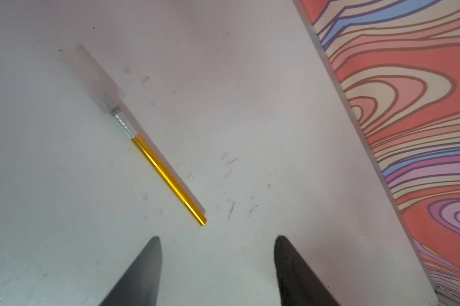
Please check if the translucent whitish cap at column 96, row 81's width goes beyond 3 cm. Answer yes or no.
No.
Please report the distance between the lens and the translucent whitish cap at column 96, row 81. Roughly is fine.
Approx. 15 cm.
